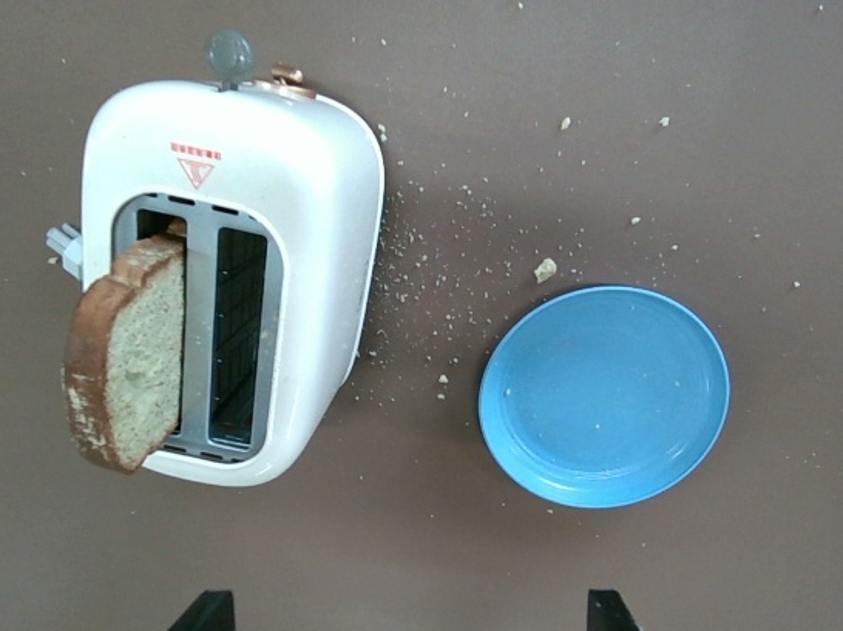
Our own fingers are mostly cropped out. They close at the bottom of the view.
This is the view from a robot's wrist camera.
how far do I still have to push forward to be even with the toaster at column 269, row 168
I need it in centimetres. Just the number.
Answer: 13.3
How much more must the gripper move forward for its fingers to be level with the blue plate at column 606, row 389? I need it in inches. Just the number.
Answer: 13.1
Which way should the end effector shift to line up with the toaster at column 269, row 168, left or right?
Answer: left
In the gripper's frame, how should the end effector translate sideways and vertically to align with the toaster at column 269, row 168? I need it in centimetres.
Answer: left: 7.6 / up: 15.0
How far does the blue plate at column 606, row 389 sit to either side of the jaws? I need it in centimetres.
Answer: right: 13.7
